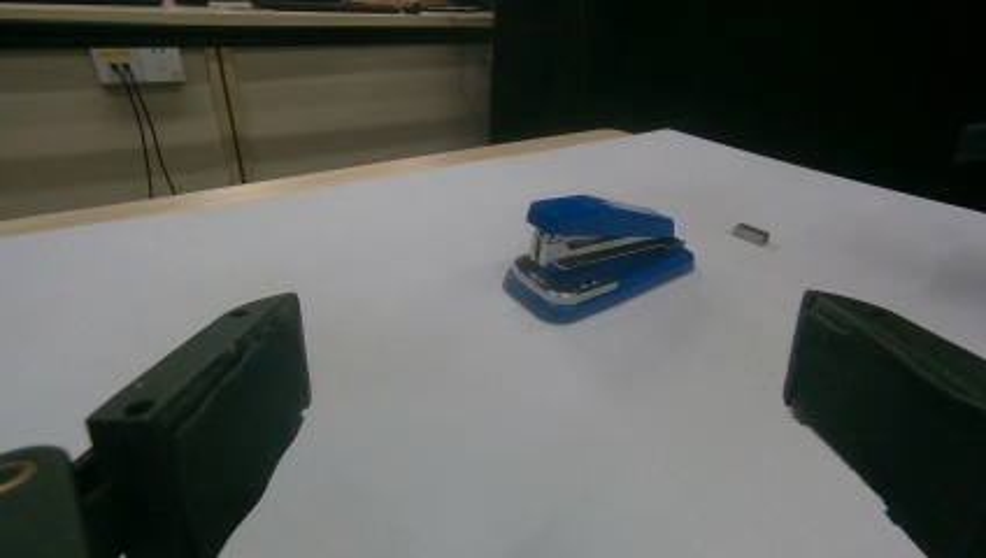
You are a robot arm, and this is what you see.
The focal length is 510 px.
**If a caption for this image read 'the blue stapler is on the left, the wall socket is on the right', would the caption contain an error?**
Yes.

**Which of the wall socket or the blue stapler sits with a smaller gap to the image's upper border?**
The wall socket.

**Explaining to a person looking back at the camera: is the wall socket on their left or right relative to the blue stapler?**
Right.

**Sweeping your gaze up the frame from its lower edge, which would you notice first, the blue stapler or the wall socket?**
The blue stapler.

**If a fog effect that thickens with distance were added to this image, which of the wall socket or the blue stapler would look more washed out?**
The wall socket.

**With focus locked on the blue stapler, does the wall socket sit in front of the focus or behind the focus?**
Behind the focus.

